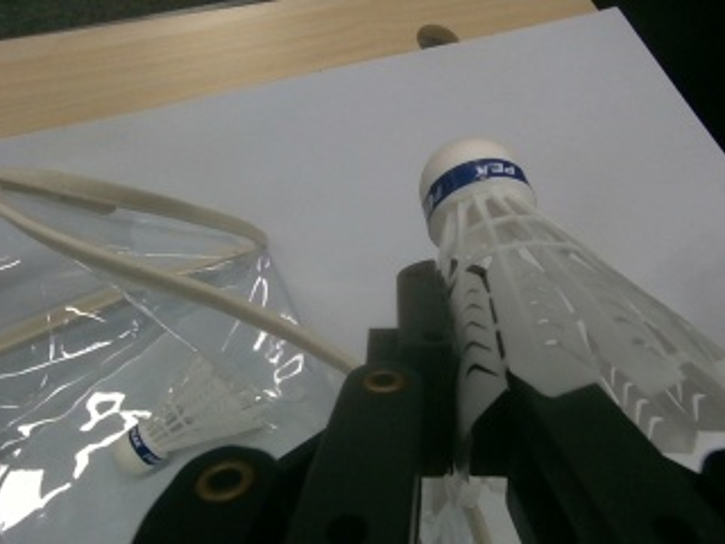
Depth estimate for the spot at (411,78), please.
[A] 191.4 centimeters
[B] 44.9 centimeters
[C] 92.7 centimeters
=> [B] 44.9 centimeters
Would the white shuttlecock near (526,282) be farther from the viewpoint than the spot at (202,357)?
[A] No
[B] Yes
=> [A] No
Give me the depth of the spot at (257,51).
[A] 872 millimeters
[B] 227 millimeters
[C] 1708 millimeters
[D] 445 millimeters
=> [D] 445 millimeters
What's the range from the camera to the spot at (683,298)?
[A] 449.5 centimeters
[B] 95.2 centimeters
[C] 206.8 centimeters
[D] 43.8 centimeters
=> [D] 43.8 centimeters
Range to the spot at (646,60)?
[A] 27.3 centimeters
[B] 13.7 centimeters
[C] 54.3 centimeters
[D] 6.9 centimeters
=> [C] 54.3 centimeters
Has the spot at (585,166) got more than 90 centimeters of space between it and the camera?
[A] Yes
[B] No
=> [B] No
